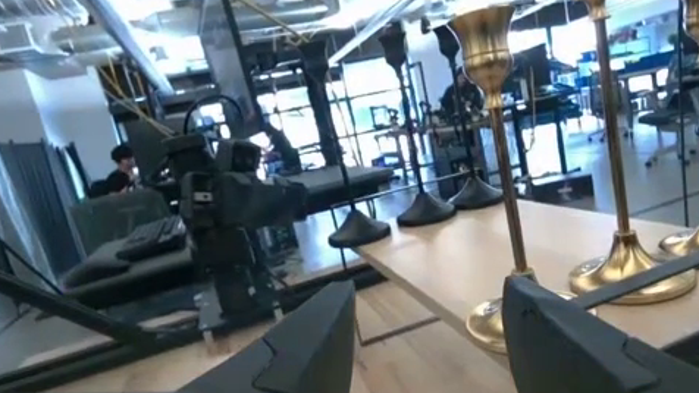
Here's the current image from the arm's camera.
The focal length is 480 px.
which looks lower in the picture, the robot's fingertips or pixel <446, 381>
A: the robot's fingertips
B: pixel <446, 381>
B
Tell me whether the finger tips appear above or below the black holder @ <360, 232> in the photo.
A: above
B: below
B
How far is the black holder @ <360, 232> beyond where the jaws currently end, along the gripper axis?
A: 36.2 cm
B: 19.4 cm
A
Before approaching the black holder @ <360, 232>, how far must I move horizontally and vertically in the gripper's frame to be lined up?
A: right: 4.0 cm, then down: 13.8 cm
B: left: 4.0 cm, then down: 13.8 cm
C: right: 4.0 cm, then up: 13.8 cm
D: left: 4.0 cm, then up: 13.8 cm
B
